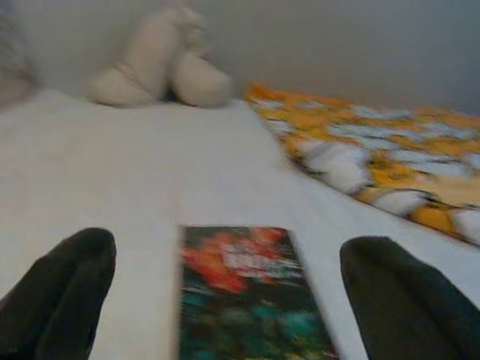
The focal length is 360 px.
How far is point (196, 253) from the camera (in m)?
0.418
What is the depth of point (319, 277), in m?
0.398
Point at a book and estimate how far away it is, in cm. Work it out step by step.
Location: (248, 298)
Opposite edges: (181, 297), (314, 297)
Size in pixels = 314 - 181 = 133 px
Actual size ≈ 13.5 cm
Distance from the camera = focal length * actual size / size in pixels = 360 * 13.5 / 133 = 36.5 cm
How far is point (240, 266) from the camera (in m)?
0.399
